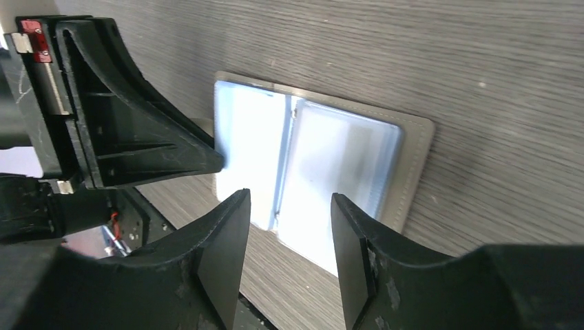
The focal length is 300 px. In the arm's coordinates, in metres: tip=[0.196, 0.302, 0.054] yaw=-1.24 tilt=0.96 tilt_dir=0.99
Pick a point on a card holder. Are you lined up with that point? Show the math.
Card holder: pixel (330, 151)
Going straight down, the gripper lands at: (324, 188)
Error right in the image ≈ 0.003 m
Error up in the image ≈ 0.022 m
Image right, in the arm's axes = (cos(yaw), sin(yaw)) = (cos(-1.24), sin(-1.24)) = (0.325, -0.946)
Image up, in the arm's axes = (-sin(yaw), cos(yaw)) = (0.946, 0.325)
Move = error right * image right + error up * image up = 0.003 * (0.325, -0.946) + 0.022 * (0.946, 0.325) = (0.022, 0.004) m
Target = tip + move = (0.196, 0.302) + (0.022, 0.004) = (0.218, 0.306) m
Length of the move = sqrt(0.022^2 + 0.004^2) = 0.022 m
Lined up (within 0.02 m)? 0.022 >= 0.02, so no
